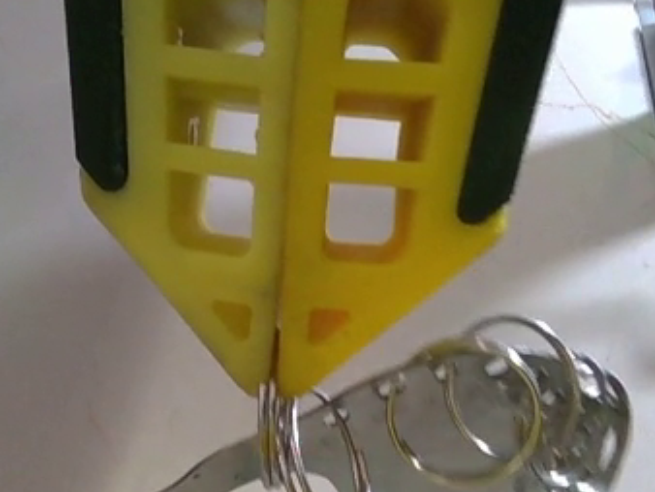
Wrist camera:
Q1. Which lies at a shorter distance from the camera: point (628, 72) or point (260, 26)?
A1. point (260, 26)

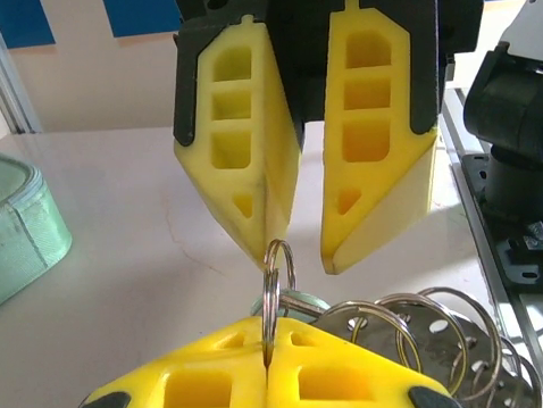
Q2. Which lies at a shorter distance from the camera: point (161, 161) or point (266, 211)?
A2. point (266, 211)

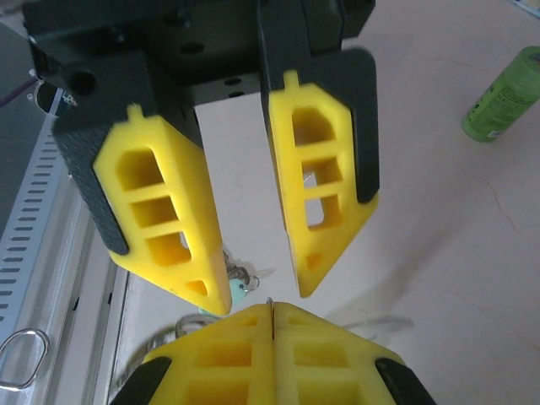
Q3. Which lies at a shorter distance from the camera: point (509, 177) or point (348, 175)?
A3. point (348, 175)

